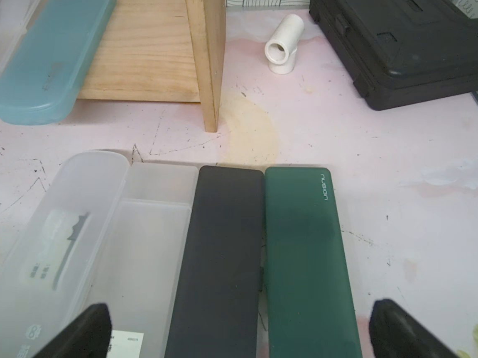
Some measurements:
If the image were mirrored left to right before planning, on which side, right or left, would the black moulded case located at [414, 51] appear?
left

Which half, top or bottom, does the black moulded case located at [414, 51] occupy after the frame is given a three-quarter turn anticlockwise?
bottom

